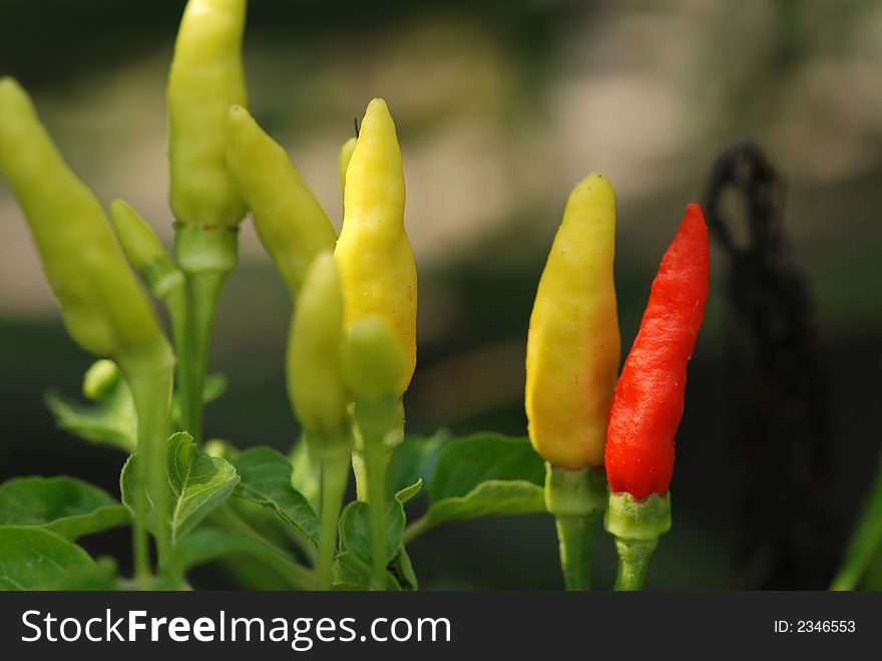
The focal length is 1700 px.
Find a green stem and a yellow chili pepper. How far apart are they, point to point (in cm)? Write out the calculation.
Green stem: pixel (150, 450), depth ≈ 17.2 cm
Yellow chili pepper: pixel (574, 334), depth ≈ 18.2 cm
Difference across the image ≈ 4.5 cm
Depth difference = 18.2 − 17.2 = 1.0 cm
Straight-line distance = √(difference across the image² + depth difference²) = √(4.5² + 1.0²) = 4.6 cm
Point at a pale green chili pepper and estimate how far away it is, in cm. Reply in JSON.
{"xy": [323, 393], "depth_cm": 16.6}
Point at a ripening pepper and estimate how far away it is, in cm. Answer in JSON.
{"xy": [654, 403], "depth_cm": 18.2}
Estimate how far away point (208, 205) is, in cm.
19.2
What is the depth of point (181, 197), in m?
0.19
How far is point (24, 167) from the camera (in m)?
0.16
